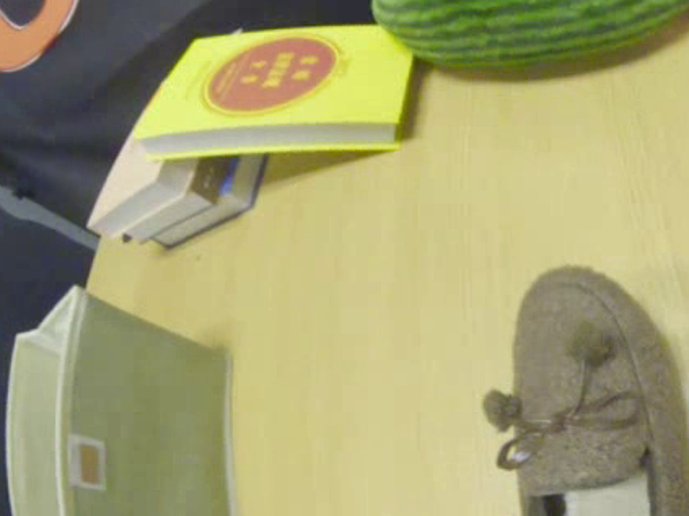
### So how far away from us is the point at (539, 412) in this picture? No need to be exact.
218 millimeters

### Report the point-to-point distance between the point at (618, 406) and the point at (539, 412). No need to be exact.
37 millimeters

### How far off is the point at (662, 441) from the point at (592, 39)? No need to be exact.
364 millimeters

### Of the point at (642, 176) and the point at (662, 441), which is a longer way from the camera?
the point at (642, 176)

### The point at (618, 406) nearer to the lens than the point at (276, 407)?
yes

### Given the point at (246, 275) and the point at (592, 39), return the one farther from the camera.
the point at (246, 275)

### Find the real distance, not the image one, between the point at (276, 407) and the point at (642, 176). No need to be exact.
356 millimeters

